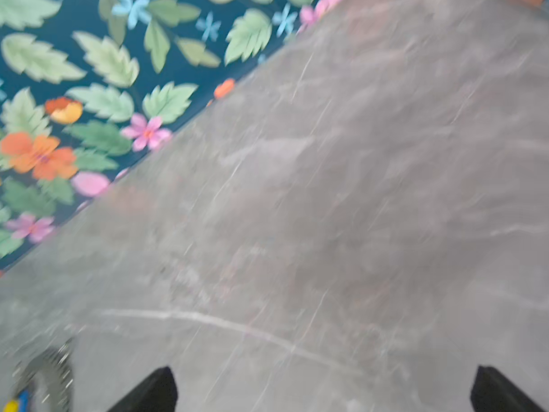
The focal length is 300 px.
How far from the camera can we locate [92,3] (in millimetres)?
377

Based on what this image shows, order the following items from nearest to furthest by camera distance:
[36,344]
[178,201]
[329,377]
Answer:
[329,377], [178,201], [36,344]

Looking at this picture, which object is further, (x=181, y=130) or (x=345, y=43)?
(x=181, y=130)

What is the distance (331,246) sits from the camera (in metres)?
0.261

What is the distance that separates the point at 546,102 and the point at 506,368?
18.9cm

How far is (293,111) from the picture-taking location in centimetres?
35.5

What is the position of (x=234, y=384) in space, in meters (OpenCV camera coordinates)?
(-0.031, 0.140, 0.261)

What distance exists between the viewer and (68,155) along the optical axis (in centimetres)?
49.0

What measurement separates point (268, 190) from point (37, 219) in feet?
1.399

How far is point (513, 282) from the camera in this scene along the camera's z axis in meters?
0.178

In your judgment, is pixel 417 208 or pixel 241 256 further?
pixel 241 256

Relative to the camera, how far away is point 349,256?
24.8 cm

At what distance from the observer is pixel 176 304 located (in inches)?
13.10

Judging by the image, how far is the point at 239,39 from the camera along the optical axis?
432mm

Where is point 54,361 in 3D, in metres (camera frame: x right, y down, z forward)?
(-0.249, 0.169, 0.399)

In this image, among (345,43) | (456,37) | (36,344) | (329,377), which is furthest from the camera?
(36,344)

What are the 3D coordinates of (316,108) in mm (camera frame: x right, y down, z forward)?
(51, -103, 338)

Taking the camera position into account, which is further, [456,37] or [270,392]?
[456,37]

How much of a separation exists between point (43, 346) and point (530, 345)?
51.1 centimetres

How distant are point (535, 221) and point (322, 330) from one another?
17.0 centimetres

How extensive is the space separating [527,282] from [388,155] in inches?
5.60

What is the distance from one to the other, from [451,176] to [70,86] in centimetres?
45.8

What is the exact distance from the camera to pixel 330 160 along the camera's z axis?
0.978 feet
